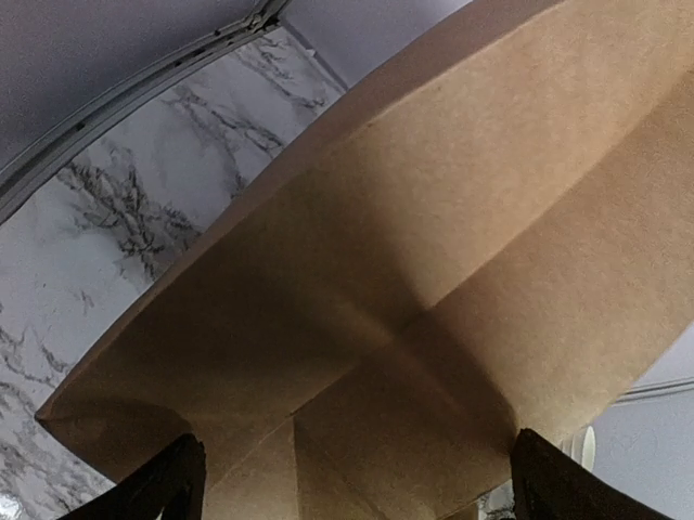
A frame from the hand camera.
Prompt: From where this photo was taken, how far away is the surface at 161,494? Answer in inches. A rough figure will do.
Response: 3 in

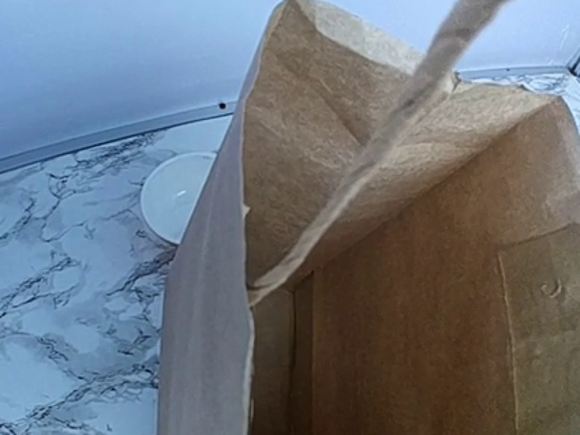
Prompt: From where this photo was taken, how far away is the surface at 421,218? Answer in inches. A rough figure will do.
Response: 9 in

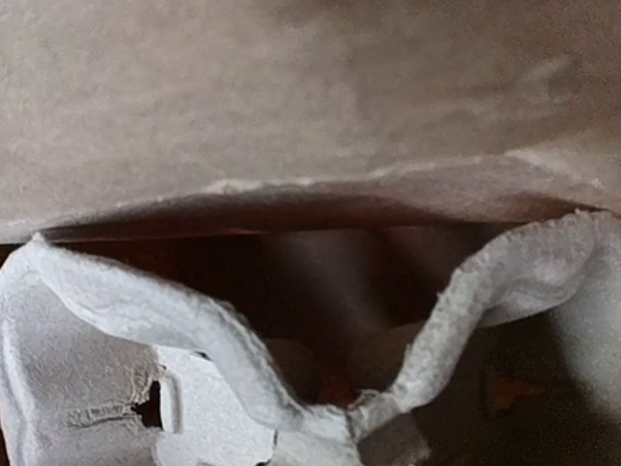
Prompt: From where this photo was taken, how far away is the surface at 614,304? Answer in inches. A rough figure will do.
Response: 4 in

